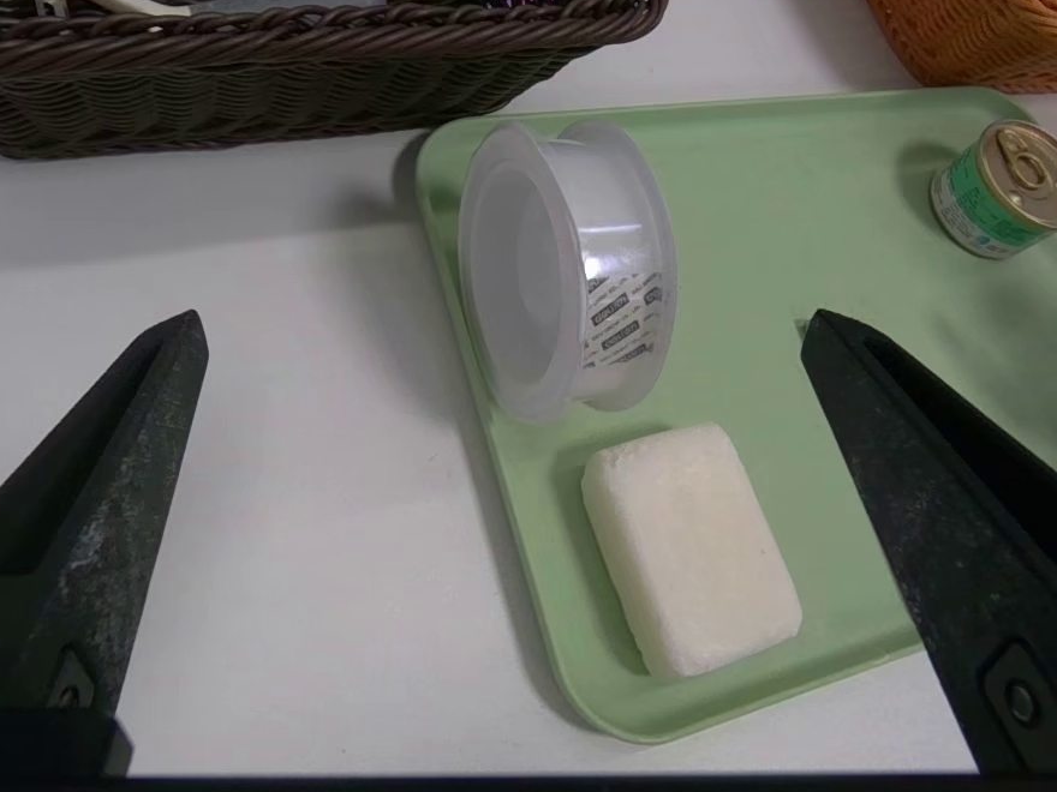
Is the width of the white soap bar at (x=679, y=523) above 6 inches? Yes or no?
No.
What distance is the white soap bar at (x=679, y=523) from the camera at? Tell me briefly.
The white soap bar at (x=679, y=523) sits about 11.2 inches away.
